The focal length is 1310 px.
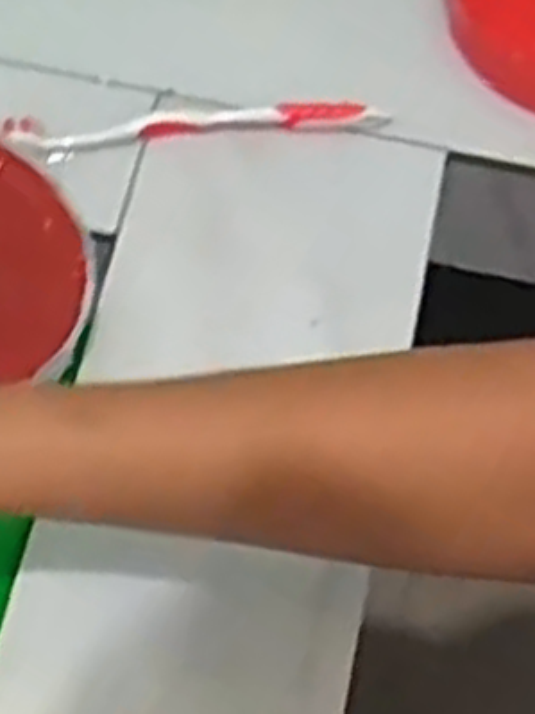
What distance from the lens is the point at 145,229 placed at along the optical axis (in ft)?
1.80

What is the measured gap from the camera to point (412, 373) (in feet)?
1.22

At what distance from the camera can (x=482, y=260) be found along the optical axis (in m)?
0.66

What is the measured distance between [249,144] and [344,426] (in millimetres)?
226

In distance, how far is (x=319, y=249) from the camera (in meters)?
0.56

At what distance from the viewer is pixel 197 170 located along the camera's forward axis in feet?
1.83

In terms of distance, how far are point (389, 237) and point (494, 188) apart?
0.220 feet

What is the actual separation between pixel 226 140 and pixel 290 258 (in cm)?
5.9

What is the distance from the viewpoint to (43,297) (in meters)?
0.48

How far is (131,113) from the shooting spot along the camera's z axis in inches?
22.87

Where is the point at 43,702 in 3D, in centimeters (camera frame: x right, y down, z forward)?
(-8.2, 12.6, 46.8)

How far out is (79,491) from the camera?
0.37 metres

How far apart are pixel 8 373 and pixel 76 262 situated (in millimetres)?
55

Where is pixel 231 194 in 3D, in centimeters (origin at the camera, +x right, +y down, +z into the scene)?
(-1.5, -6.9, 55.6)

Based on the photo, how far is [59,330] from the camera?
479 mm

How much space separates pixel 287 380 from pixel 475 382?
0.180 ft

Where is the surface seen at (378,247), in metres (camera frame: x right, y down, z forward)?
(0.047, -0.046, 0.560)

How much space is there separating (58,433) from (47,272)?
0.437 feet
